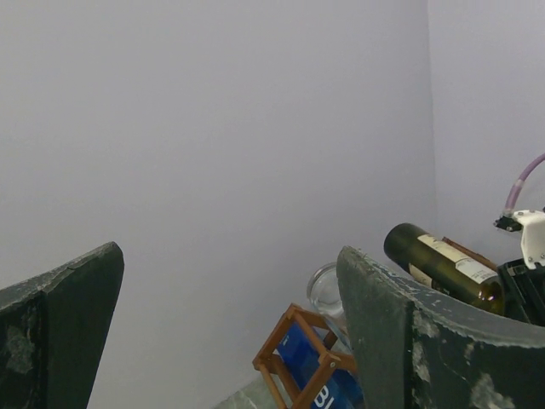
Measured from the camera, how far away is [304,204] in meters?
0.737

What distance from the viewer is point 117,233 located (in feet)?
1.844

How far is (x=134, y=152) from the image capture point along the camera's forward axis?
545 millimetres

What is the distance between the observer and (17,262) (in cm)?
49.8

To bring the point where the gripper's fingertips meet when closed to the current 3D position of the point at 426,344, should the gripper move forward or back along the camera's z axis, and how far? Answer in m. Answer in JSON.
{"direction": "back", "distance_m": 0.067}

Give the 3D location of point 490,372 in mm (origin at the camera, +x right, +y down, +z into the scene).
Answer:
(35, 27, 62)

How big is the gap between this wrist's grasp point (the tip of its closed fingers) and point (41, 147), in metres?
0.457

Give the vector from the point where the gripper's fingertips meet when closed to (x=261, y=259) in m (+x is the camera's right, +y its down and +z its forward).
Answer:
(-0.004, 0.088, 0.568)

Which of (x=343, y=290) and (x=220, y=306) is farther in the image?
(x=220, y=306)

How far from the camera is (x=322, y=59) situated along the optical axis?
0.680m

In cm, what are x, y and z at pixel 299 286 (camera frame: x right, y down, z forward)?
(5.5, 17.3, 78.1)

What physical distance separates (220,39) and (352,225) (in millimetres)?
466

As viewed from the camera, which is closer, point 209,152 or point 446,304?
point 446,304

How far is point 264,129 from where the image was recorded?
2.140 ft

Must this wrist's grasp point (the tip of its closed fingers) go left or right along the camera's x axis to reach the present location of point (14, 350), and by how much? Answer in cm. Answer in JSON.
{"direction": "left", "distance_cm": 3.6}

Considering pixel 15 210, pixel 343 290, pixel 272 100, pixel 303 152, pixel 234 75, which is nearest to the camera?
pixel 343 290

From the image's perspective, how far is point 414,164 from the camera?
34.40 inches

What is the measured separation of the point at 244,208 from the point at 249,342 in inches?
11.26

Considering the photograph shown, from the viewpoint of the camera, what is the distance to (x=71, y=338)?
98mm

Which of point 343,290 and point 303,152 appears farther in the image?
point 303,152

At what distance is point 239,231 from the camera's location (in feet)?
2.216

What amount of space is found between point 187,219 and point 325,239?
311 mm

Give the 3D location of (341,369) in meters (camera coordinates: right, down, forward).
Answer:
(0.094, 0.227, 0.511)

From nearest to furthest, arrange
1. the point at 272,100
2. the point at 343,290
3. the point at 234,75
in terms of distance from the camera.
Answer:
the point at 343,290, the point at 234,75, the point at 272,100

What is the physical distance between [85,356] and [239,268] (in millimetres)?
591

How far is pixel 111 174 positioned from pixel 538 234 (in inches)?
22.28

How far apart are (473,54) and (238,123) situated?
48.1cm
